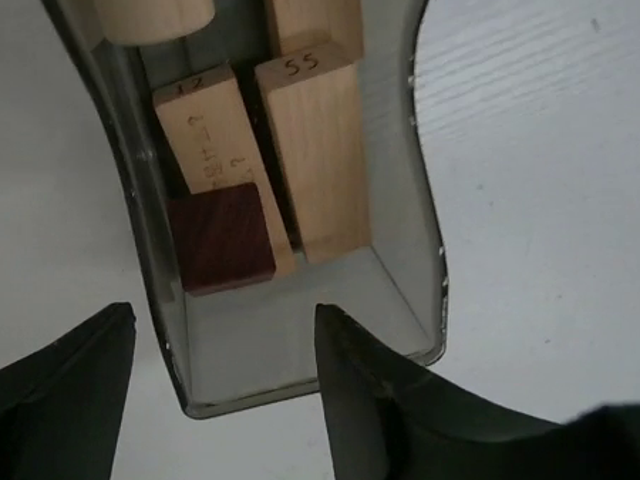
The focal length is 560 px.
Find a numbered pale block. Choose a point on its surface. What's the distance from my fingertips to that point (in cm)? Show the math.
Where the fingertips would meet: at (219, 315), depth ≈ 14.9 cm
Numbered pale block: at (309, 89), depth ≈ 15.6 cm
Forward = object depth - fingertip depth = 15.6 - 14.9 = 0.7 cm
Right of the fingertips ≈ 2.5 cm
Down from the fingertips ≈ -6.3 cm
Distance = √(forward² + right² + down²) = √(0.7² + 2.5² + (-6.3)²) = 6.8 cm
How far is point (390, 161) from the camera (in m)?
0.200
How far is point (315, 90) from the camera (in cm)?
15.7
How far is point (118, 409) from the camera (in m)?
0.132
